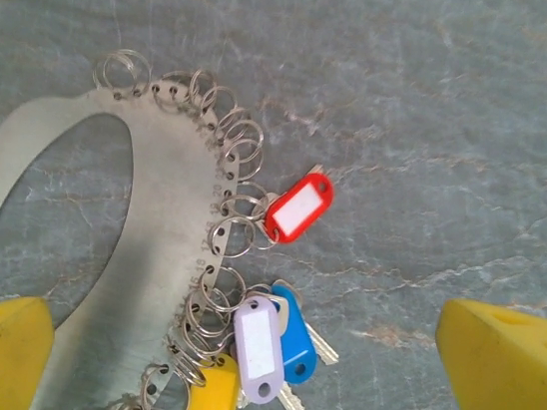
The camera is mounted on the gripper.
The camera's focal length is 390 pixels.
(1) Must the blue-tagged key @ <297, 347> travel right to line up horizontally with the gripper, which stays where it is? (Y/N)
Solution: N
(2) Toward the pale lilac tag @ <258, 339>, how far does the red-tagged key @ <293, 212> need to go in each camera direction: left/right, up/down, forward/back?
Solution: left by 2.0 cm, then down by 5.7 cm, then back by 2.6 cm
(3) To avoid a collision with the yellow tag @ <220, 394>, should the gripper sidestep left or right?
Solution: right
